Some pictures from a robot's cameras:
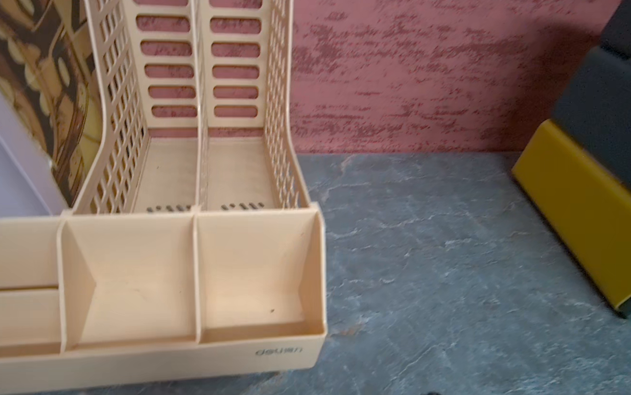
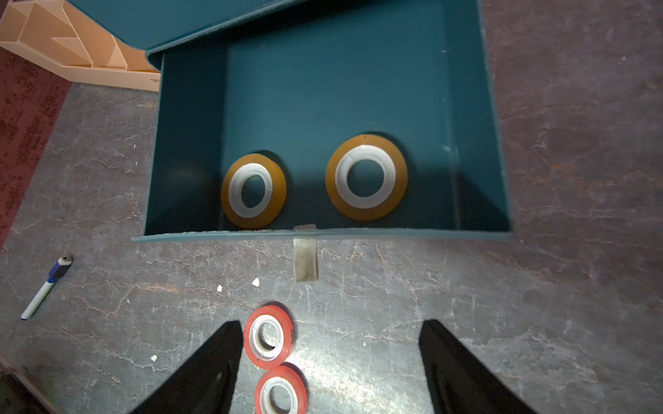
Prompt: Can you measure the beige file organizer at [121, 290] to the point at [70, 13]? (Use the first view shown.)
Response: They're about 22.5 cm apart.

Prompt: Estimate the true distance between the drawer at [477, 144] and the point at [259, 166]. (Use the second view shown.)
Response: Around 14.1 cm, point to point.

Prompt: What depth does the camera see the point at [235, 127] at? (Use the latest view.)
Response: That's 19.8 cm.

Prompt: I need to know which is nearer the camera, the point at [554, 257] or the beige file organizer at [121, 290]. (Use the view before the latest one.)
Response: The beige file organizer at [121, 290] is nearer.

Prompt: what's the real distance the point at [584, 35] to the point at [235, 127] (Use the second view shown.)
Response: Estimated: 31.8 cm.

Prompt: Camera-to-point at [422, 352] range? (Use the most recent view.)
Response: Roughly 9.5 cm from the viewpoint.

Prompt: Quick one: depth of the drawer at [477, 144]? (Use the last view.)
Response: The depth is 11.1 cm.

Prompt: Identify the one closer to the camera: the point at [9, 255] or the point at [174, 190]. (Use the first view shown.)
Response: The point at [9, 255] is in front.

